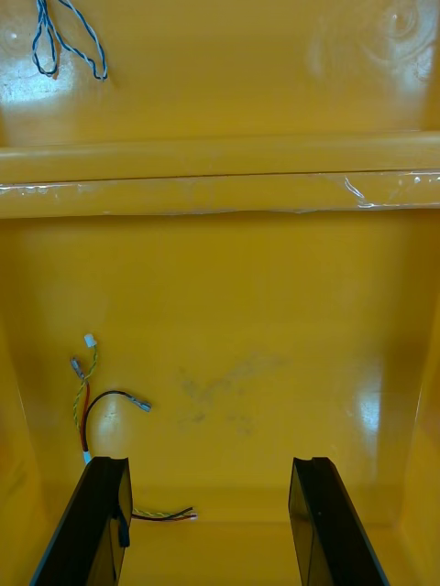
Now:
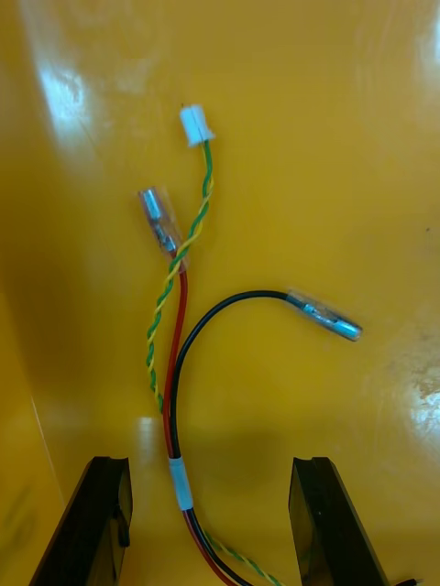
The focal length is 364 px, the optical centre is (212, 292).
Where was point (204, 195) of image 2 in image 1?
[94, 360]
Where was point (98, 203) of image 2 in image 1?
[56, 359]
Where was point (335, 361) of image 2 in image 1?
[146, 417]
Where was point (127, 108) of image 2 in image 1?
[67, 331]
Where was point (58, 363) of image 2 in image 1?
[38, 412]
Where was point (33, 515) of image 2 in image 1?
[24, 473]
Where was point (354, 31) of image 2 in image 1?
[140, 317]
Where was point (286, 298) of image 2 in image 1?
[124, 394]
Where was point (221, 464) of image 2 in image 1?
[105, 455]
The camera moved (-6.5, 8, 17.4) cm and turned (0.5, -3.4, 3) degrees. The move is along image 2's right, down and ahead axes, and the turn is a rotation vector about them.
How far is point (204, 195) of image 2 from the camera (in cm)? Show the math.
In image 1: (94, 360)
Lens distortion: small
With the camera's turn undone = (94, 360) rotated by (-0.5, 3.4, -3) degrees = (121, 368)
Parallax in y = 368 - 195 = 173 px
Pixels from centre = 368 - 292 = 76 px
Depth = (focal length × move down - pixels from centre × move ahead) / parallax = (364 × 8 - 76 × 17.4) / 173 = (2912 - 1322.4) / 173 = 1589.6 / 173 = 9.2 cm
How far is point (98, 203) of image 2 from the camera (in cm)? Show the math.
In image 1: (56, 359)
Lens distortion: small
With the camera's turn undone = (56, 359) rotated by (-0.5, 3.4, -3) degrees = (84, 368)
Parallax in y = 368 - 203 = 165 px
Pixels from centre = 368 - 292 = 76 px
Depth = (focal length × move down - pixels from centre × move ahead) / parallax = (364 × 8 - 76 × 17.4) / 165 = (2912 - 1322.4) / 165 = 1589.6 / 165 = 9.6 cm
